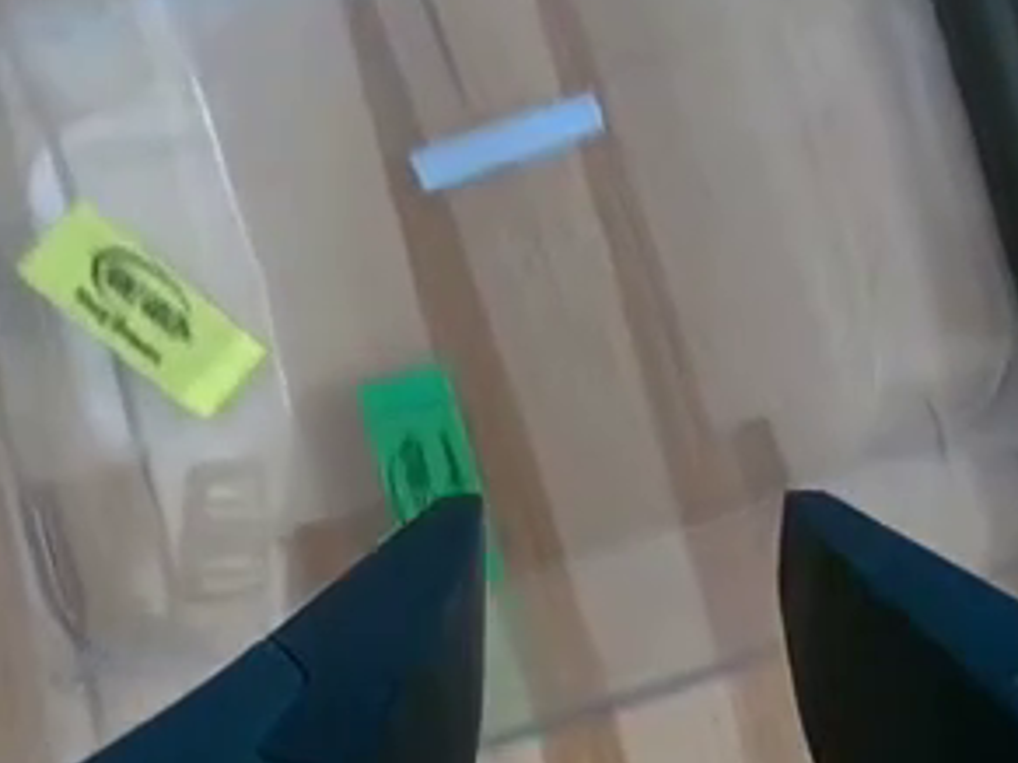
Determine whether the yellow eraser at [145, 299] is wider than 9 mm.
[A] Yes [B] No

[A] Yes

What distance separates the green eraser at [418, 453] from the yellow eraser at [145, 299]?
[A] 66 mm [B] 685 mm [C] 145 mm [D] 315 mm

[A] 66 mm

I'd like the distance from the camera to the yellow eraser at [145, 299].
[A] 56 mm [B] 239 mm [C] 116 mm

[B] 239 mm

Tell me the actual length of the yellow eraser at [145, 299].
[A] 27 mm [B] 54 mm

[B] 54 mm

